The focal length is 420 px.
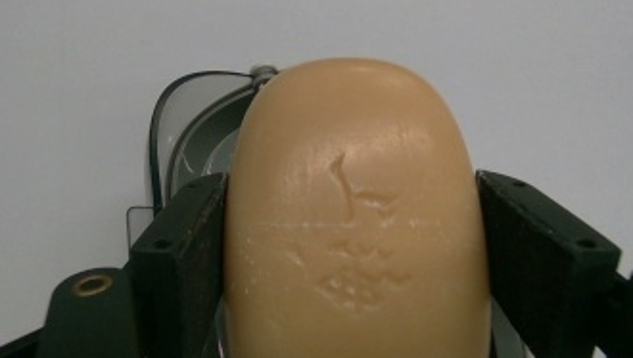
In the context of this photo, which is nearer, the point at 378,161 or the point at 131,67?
the point at 378,161

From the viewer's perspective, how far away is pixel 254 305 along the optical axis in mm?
75

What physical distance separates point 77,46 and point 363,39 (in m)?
0.145

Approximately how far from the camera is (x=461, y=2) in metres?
0.249

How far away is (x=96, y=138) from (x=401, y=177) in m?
0.148

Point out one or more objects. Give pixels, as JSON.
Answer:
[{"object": "clear soap dish", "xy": [190, 121]}]

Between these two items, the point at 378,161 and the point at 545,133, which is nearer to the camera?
the point at 378,161

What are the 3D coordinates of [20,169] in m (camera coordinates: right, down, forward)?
(-0.121, -0.004, 0.166)

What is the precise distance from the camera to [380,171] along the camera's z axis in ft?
0.260

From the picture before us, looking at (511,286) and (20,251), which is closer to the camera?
(511,286)

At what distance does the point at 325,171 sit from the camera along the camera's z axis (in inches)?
3.11

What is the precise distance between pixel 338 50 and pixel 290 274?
16.7 cm

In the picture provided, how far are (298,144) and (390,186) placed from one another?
1.9cm

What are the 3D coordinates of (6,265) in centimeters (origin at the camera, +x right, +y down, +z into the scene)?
(-11.2, 3.1, 14.7)

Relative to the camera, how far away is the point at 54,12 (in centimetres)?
21.1

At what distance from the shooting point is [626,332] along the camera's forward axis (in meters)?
0.063

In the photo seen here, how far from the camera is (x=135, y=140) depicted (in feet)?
0.584

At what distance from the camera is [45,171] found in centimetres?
16.6
